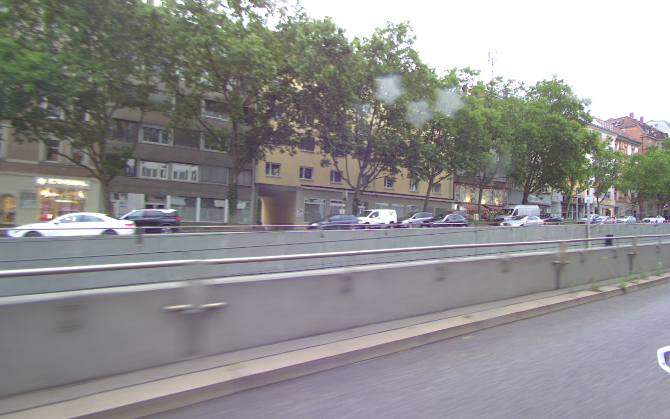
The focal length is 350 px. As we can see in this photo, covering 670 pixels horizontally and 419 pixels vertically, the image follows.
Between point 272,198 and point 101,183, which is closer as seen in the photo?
point 101,183

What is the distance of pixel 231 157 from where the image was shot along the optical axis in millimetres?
28520

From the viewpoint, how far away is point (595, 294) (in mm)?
6238

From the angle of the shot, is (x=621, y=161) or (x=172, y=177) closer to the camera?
(x=172, y=177)

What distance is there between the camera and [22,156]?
26727mm

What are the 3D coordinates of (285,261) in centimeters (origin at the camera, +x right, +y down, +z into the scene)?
(-191, 195, 1360)

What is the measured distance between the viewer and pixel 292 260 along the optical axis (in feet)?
45.1

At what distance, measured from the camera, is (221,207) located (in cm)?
3398

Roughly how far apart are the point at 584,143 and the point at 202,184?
42.5 m

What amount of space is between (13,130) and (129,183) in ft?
28.3

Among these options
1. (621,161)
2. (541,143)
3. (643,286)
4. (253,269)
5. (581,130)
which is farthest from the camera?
(621,161)

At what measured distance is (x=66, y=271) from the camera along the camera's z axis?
991 centimetres

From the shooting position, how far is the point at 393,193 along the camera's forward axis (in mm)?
43766

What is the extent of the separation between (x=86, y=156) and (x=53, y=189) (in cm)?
753

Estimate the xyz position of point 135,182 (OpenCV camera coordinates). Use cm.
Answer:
(-1728, -221, 3033)

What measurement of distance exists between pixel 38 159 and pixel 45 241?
2348 centimetres

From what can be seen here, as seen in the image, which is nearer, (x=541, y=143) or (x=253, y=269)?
(x=253, y=269)

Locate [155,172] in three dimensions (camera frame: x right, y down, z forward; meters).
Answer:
(-16.07, -3.16, 31.30)

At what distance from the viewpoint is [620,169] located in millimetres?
60355

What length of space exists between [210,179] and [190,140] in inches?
150

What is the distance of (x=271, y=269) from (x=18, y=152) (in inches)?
1027

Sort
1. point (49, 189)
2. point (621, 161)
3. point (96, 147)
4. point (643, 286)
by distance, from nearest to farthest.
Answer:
1. point (643, 286)
2. point (96, 147)
3. point (49, 189)
4. point (621, 161)

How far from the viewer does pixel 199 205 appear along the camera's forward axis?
33.1 metres
